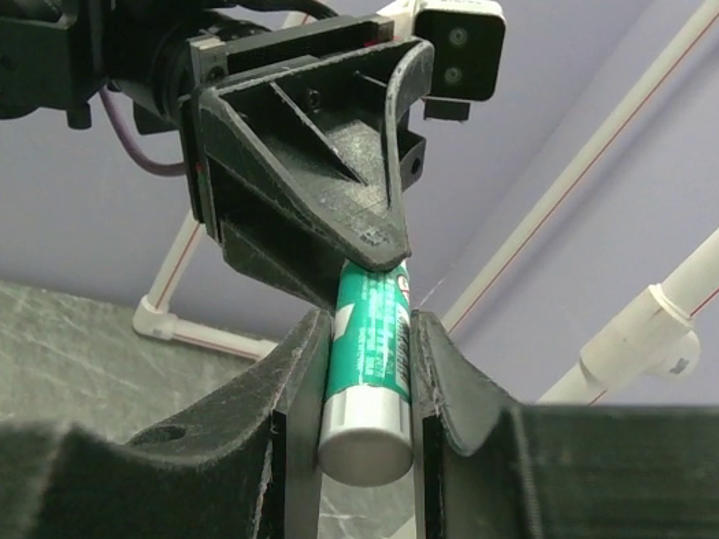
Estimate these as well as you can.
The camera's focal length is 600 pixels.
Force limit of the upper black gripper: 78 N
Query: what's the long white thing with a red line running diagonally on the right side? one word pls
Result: Pipe
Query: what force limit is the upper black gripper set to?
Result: The upper black gripper's force limit is 78 N.
Query: Next, the distance between pixel (578, 380) and pixel (30, 192). Give it in inches. Format: JSON
Result: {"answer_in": 24.3}
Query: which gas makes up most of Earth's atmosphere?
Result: Nitrogen
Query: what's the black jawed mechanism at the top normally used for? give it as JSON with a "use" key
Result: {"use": "gripping and holding objects"}
Query: From where this photo was taken, how far away is pixel (30, 192) (inches)? Format: JSON
Result: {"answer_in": 26.9}
Query: i need the depth for the green barrel at (370, 337)
Give it in inches. Format: JSON
Result: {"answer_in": 5.5}
Query: How far would I have to move to get from the green barrel at (370, 337) to pixel (88, 417) in a straight line (inches)? Format: JSON
Result: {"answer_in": 23.4}
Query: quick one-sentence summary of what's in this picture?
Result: A green and white cylinder is held between the dark jaws of a gripper, with another black robot gripper touching its upper end and white pipes behind.
